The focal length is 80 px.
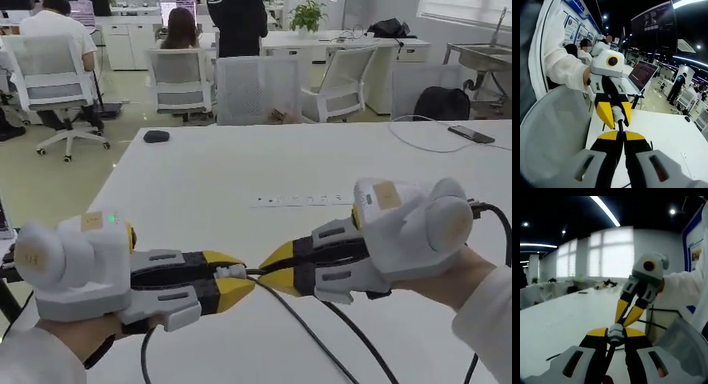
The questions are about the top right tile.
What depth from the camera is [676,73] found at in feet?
14.459

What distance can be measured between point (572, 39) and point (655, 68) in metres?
2.404

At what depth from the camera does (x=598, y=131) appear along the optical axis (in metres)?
0.394

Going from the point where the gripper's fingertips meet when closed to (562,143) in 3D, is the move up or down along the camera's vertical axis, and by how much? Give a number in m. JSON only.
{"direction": "down", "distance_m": 0.109}

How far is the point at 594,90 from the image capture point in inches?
6.15

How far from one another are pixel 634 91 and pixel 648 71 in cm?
18.6

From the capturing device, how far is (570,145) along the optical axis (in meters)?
0.245

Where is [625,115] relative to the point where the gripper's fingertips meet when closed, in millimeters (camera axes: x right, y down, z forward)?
(4, -25, 17)

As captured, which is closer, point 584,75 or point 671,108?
point 584,75

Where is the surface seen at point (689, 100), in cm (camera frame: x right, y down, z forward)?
(227.3, 19.5, 172.2)

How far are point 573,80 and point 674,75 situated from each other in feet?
20.335

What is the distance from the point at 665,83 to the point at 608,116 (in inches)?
187.37

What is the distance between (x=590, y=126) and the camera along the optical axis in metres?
0.416

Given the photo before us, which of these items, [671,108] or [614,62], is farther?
[671,108]

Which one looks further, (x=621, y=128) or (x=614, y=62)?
(x=614, y=62)

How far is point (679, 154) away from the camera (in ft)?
0.940

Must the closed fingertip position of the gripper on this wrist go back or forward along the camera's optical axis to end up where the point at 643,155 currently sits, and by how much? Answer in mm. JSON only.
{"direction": "back", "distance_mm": 75}

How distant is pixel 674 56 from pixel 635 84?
5363 millimetres

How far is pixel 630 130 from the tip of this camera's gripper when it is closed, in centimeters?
37.1

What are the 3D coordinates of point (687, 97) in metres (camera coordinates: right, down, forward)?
(2.257, 0.112, 1.822)

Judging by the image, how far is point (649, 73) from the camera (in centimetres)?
55.0

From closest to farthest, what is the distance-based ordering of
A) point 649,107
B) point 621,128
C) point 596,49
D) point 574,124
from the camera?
1. point 621,128
2. point 596,49
3. point 574,124
4. point 649,107

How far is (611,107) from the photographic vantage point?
5.67 inches

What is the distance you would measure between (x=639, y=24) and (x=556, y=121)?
34.73 inches

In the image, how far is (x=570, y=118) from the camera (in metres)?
0.299

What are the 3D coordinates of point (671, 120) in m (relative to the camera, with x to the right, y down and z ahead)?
(0.536, 0.255, 0.620)

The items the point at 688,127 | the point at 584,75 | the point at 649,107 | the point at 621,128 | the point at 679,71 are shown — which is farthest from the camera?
the point at 679,71
